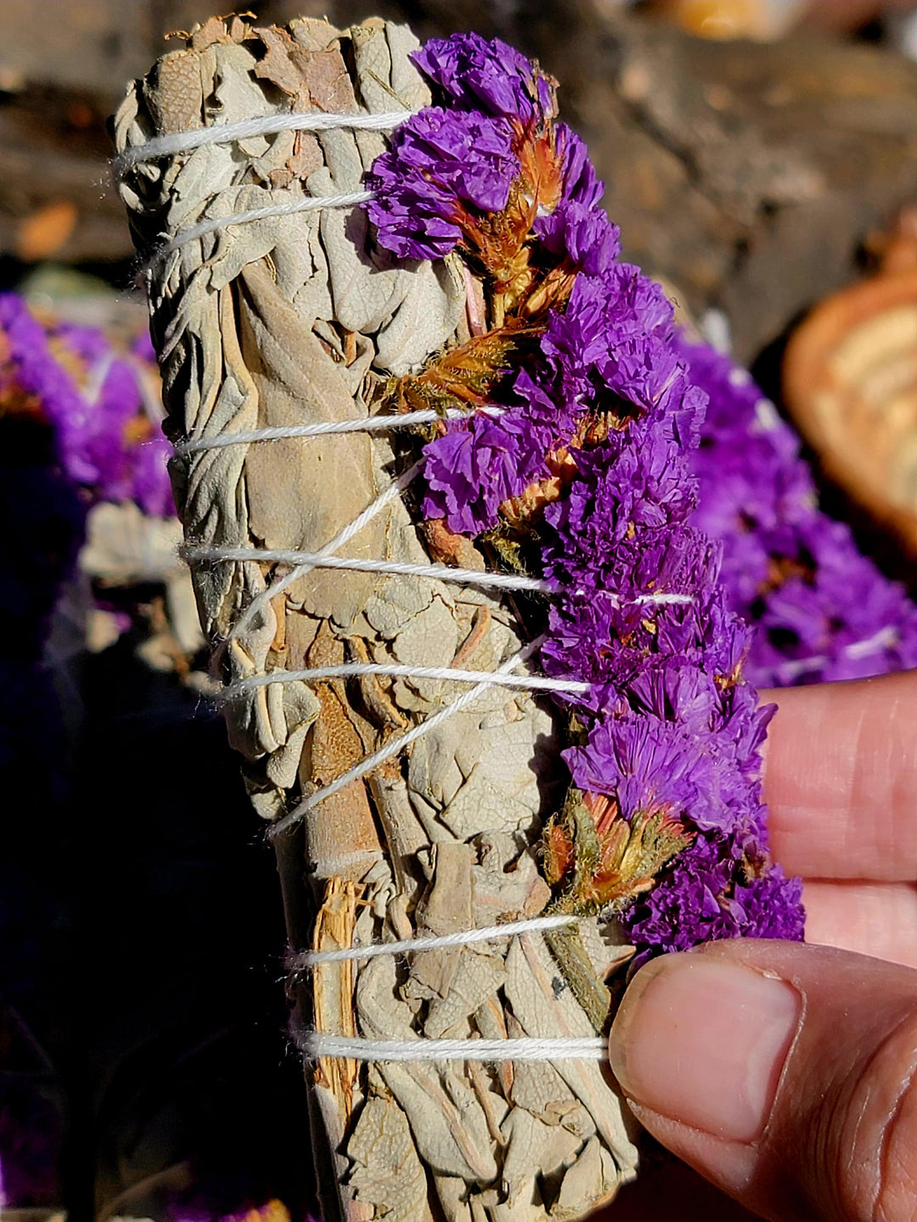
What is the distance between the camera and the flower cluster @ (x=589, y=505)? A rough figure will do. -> 13 centimetres
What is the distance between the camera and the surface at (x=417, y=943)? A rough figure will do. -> 13 centimetres
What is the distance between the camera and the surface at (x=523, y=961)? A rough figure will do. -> 13 centimetres
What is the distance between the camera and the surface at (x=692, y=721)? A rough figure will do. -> 13 centimetres
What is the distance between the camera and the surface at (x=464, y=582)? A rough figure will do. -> 13 centimetres
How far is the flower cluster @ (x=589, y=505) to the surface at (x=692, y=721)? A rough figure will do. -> 2 centimetres
